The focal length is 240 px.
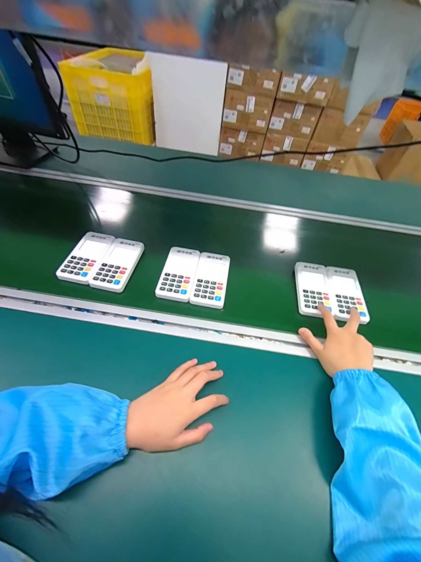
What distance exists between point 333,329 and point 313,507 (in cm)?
25.1

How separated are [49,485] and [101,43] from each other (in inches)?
80.04

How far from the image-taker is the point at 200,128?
5.056 feet

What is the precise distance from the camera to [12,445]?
254mm

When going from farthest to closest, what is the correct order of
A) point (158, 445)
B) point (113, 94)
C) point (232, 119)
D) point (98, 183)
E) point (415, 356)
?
point (232, 119) > point (113, 94) > point (98, 183) > point (415, 356) > point (158, 445)

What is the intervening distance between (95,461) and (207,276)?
344 millimetres

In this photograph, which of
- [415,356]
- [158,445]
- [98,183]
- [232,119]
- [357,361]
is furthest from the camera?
[232,119]

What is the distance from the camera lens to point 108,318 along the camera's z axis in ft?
1.507

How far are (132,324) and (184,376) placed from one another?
15.9 cm

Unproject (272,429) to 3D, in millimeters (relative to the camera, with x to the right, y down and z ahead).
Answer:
(97, 229, 373)

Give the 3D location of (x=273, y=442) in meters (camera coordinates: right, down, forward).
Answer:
(0.096, 0.244, 0.365)

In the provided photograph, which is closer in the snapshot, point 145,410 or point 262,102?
point 145,410

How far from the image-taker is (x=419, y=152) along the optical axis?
1.410 m

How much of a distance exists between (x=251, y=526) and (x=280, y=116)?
1.765 meters

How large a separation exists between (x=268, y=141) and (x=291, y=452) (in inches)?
66.27

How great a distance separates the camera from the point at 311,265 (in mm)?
564

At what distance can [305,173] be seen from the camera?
0.893m

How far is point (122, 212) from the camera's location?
821 mm

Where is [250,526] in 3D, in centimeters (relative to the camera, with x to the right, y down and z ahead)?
(5.1, 31.3, 30.9)

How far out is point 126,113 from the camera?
1396mm

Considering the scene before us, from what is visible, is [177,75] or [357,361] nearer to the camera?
[357,361]

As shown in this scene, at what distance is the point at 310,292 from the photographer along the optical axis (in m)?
0.514

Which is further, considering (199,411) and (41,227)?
(41,227)
